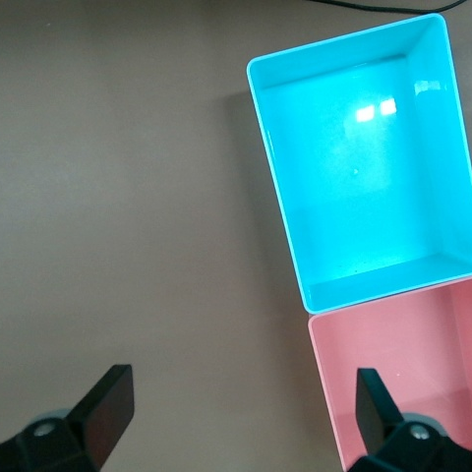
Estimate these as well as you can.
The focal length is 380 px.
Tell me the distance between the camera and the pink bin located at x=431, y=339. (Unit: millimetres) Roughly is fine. 598 mm
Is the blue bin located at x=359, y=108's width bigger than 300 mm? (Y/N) N
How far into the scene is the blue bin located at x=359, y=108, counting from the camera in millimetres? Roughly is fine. 554 mm
